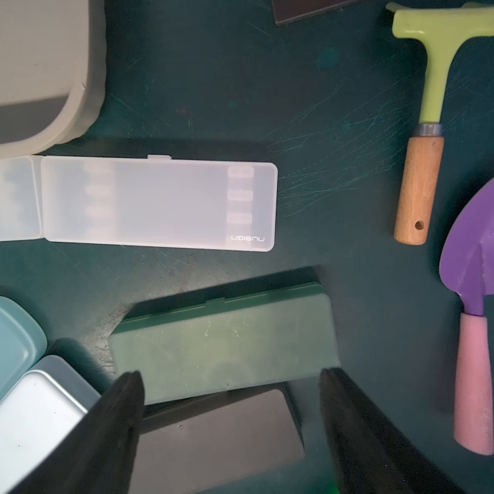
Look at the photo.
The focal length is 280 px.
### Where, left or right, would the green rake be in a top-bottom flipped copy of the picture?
right

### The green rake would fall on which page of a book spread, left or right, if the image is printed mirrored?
left

